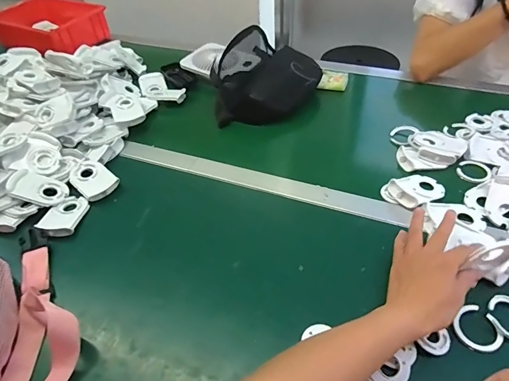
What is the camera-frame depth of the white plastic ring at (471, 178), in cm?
62.9
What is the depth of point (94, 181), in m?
0.634
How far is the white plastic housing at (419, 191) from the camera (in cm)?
59.8
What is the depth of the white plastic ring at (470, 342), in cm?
42.9
